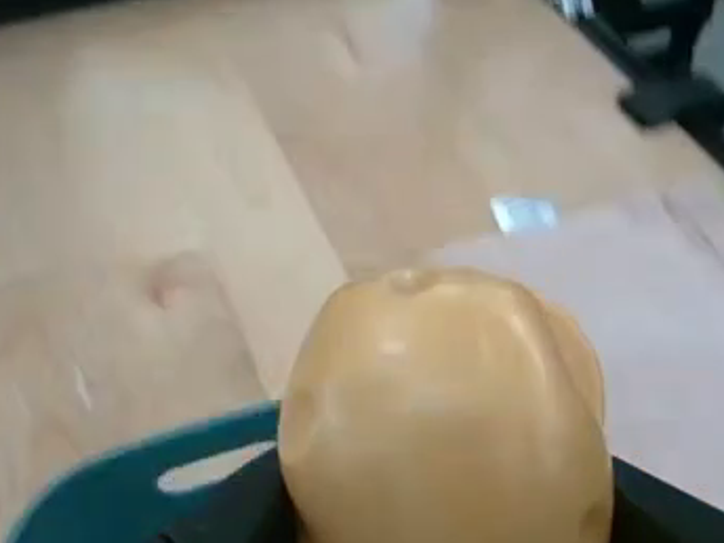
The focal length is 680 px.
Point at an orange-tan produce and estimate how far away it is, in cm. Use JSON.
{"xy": [440, 485], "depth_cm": 7.6}
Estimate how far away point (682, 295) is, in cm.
25.2
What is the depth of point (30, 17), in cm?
37.9
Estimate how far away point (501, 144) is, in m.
0.324
